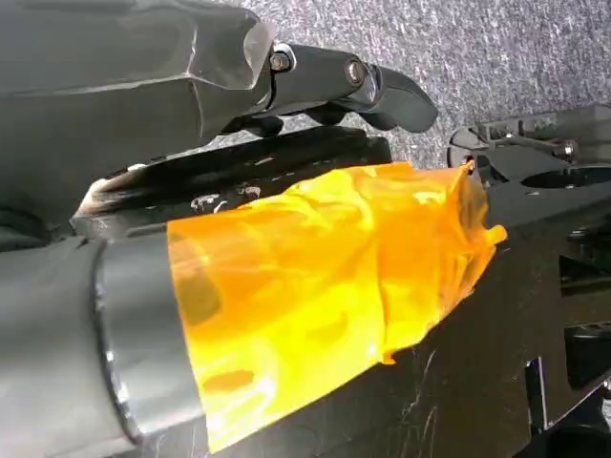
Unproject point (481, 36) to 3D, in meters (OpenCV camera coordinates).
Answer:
(0.181, -0.198, 0.407)

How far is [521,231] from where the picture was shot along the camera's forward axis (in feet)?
0.360

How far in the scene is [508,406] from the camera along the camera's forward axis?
0.117 metres

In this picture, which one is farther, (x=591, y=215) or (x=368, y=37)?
(x=368, y=37)

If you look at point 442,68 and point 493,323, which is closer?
point 493,323

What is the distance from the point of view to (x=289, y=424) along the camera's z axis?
0.310ft

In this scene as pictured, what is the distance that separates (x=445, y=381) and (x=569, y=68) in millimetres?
390

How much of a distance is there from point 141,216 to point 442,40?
1.443 feet

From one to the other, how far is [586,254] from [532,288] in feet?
0.160

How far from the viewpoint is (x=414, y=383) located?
10.3 cm

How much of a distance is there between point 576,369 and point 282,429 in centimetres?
11.1

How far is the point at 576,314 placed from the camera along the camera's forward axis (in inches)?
4.87

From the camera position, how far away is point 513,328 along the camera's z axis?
114 mm

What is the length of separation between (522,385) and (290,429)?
0.073m

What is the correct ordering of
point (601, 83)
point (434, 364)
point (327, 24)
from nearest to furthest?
point (434, 364)
point (601, 83)
point (327, 24)

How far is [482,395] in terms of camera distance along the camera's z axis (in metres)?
0.112

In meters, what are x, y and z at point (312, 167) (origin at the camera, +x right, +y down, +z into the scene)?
(0.002, -0.013, 0.090)

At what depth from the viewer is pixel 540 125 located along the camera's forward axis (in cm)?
39.1

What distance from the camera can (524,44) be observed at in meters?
0.385

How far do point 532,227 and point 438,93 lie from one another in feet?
1.267

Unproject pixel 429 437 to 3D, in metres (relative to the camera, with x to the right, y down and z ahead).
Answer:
(0.033, 0.056, 0.107)

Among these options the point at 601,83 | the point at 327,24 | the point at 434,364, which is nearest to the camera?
the point at 434,364

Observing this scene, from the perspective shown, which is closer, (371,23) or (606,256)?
(606,256)
